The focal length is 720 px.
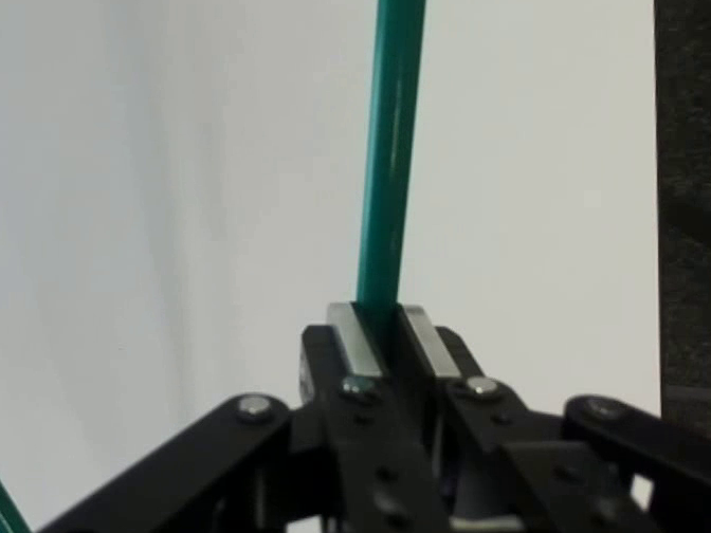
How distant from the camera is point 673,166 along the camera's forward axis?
3.326 ft

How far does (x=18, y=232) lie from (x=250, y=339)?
0.561ft

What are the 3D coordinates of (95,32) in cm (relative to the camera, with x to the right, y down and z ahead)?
(-14.1, -12.8, 37.6)

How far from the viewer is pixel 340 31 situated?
1.103ft

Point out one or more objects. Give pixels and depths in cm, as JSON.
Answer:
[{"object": "smooth white bench", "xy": [163, 184], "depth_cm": 39.0}]

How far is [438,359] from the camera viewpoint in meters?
0.144

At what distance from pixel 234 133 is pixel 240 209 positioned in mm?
40

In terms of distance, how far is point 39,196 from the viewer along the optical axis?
420mm

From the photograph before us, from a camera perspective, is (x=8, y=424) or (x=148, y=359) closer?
(x=148, y=359)

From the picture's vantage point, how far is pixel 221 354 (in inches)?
16.13

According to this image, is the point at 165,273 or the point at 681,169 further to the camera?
the point at 681,169

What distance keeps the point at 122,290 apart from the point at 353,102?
18.2 cm

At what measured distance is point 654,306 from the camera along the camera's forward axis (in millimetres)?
330

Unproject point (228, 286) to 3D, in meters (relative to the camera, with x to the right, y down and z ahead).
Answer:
(-0.071, 0.011, 0.395)

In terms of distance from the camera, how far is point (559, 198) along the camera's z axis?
32.9 centimetres

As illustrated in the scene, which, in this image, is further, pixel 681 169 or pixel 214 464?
pixel 681 169

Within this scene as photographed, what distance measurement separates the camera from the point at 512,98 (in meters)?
0.322

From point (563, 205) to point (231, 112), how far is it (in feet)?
0.536
